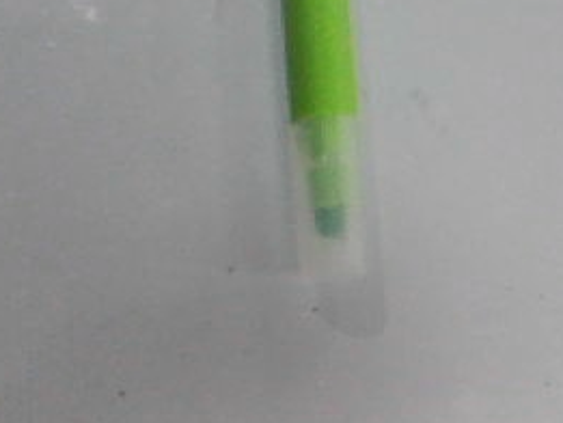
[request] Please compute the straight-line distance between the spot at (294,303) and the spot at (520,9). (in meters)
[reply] 0.088
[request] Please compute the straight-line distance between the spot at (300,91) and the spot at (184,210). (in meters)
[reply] 0.039
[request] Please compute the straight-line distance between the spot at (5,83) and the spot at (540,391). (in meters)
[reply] 0.143
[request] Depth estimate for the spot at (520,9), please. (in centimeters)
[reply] 25.7
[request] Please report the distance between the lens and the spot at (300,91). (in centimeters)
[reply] 25.0
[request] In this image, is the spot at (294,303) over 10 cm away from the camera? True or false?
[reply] true
